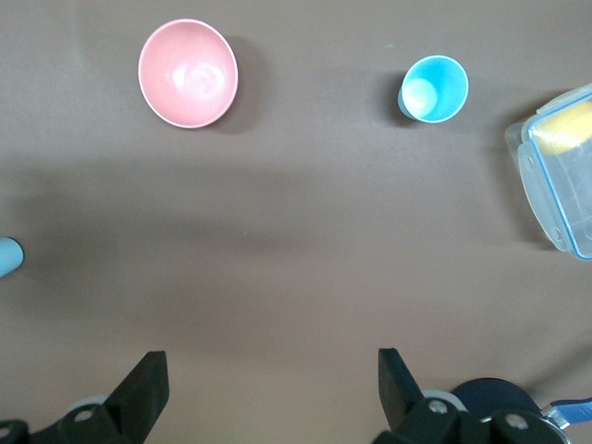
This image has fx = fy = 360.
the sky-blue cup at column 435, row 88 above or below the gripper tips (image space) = above
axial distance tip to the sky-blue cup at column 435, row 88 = 34 cm
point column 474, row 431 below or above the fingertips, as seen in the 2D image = below
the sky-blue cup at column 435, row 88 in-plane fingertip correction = 20 cm right; 21 cm up
